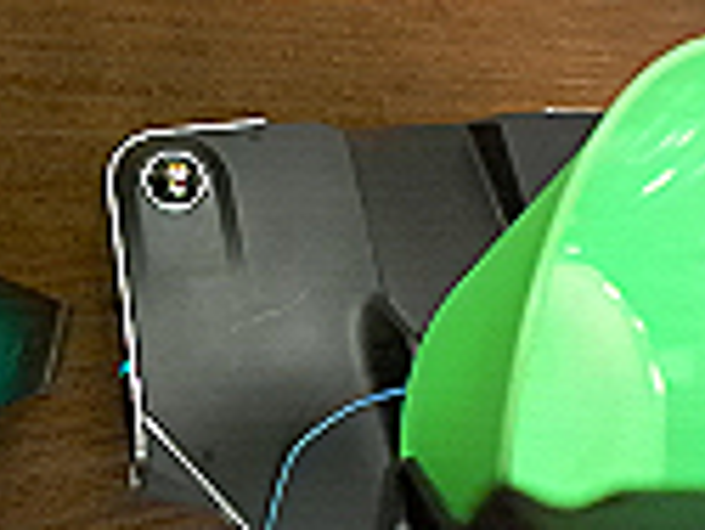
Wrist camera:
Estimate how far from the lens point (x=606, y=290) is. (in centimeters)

approx. 18.7 centimeters

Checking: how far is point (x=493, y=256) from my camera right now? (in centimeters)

approx. 14.5 centimeters

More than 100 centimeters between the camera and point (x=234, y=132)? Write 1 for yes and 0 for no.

0

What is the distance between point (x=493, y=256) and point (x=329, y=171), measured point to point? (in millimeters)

approx. 381 millimeters

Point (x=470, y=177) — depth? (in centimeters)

approx. 62.0 centimeters

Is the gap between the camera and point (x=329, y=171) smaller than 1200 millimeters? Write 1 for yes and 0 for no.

1

